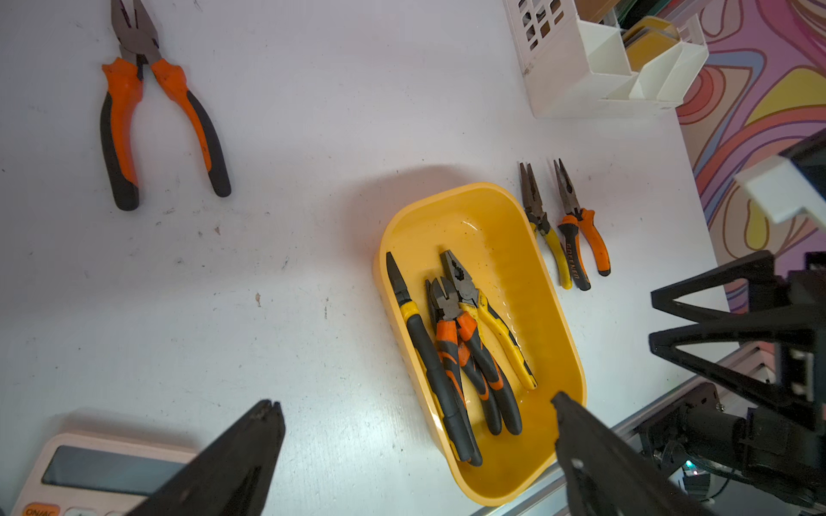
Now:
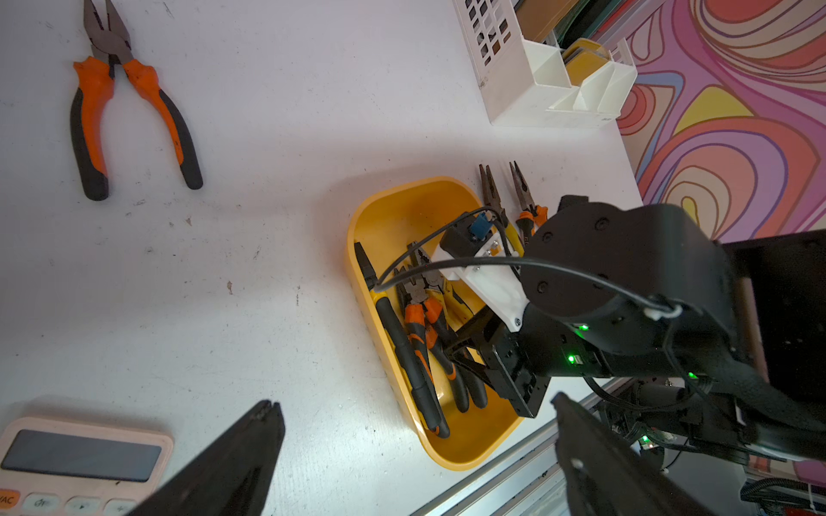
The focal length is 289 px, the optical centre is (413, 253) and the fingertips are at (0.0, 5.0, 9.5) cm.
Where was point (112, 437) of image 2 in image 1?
[146, 455]
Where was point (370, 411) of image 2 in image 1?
[398, 429]
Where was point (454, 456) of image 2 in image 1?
[485, 489]
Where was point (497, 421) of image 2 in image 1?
[532, 453]
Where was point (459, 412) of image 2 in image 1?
[491, 434]
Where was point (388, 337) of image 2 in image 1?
[419, 358]
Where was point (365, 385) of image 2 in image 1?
[393, 402]
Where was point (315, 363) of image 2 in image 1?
[343, 379]
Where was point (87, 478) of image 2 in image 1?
[123, 494]
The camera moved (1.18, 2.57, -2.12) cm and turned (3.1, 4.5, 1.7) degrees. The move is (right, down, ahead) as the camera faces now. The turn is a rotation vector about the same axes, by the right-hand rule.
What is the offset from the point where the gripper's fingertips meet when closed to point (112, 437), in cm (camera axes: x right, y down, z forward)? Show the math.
Match in image 1: (146, 455)
Lens distortion: small
With the camera's turn undone = (146, 455) rotated by (-3.1, -4.5, -1.7) degrees = (94, 507)
Parallax in y = 507 − 437 = 70 px
Pixels from centre = 507 − 253 = 254 px
Depth = (focal length × move down − pixels from centre × move ahead) / parallax = (289 × 2.57 − 254 × (-2.12)) / 70 = (742.73 − (-538.48)) / 70 = 1281.21 / 70 = 18.3 cm
Right of the camera ≈ -19.1 cm
Down from the camera ≈ 11.0 cm
Offset = (right, down, depth) − fingertips = (-19.1, 11.0, 18.3) − (0.0, 5.0, 9.5) = (-19.1, 6.0, 8.8) cm
Is that point where the fingertips would close? no
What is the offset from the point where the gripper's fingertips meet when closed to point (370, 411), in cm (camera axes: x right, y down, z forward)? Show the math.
Match in image 1: (398, 429)
Lens distortion: small
With the camera's turn undone = (398, 429) rotated by (-3.1, -4.5, -1.7) degrees = (380, 453)
Parallax in y = 453 − 411 = 42 px
Pixels from centre = 453 − 253 = 200 px
Depth = (focal length × move down − pixels from centre × move ahead) / parallax = (289 × 2.57 − 200 × (-2.12)) / 42 = (742.73 − (-424)) / 42 = 1166.73 / 42 = 27.8 cm
Right of the camera ≈ -4.1 cm
Down from the camera ≈ 14.2 cm
Offset = (right, down, depth) − fingertips = (-4.1, 14.2, 27.8) − (0.0, 5.0, 9.5) = (-4.1, 9.2, 18.3) cm
Is that point where the fingertips would close? no
